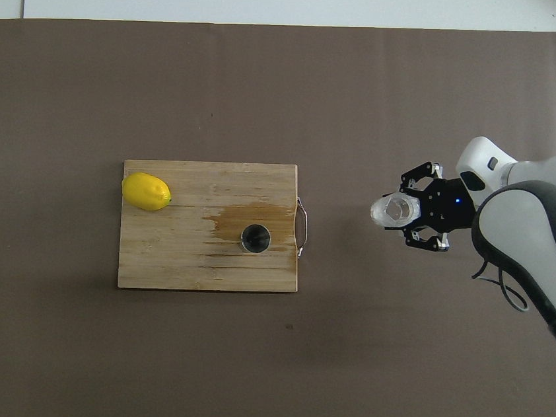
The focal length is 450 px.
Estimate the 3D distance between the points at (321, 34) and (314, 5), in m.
0.065
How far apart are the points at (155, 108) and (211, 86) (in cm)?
12.1
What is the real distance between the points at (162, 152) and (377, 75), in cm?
46.6
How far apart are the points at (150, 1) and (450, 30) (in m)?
0.623
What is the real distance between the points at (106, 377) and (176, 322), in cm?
16.0
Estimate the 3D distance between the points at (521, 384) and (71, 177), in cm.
93.4
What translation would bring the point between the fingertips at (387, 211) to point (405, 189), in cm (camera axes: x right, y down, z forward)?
1.3, -3.9, -4.5
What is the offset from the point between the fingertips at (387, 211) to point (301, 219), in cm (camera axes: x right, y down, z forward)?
-13.5, 1.8, 7.7
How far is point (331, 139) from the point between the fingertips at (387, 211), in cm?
18.9
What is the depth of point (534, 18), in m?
0.937
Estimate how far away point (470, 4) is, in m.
0.946
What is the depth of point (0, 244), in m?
0.854
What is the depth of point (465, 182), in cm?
60.1
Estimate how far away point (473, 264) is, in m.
0.862
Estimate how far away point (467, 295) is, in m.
0.858
